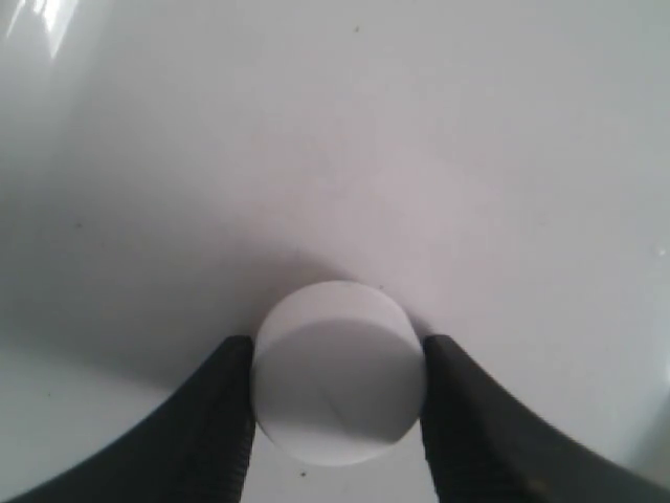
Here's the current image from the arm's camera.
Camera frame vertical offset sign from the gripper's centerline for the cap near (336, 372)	up
